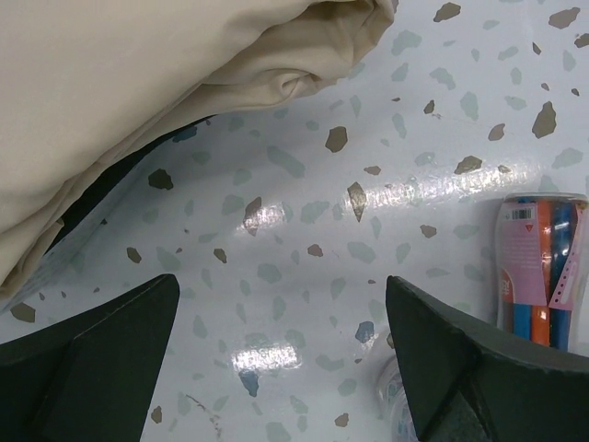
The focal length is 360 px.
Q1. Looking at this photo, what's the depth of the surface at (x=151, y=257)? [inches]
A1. 10.3 inches

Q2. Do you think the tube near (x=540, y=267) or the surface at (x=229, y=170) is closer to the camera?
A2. the tube near (x=540, y=267)

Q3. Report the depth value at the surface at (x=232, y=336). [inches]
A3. 10.1 inches

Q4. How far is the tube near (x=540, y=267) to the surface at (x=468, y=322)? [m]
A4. 0.140 metres

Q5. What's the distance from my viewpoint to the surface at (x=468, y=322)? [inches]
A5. 3.7 inches

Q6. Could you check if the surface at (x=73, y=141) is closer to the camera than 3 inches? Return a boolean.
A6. false

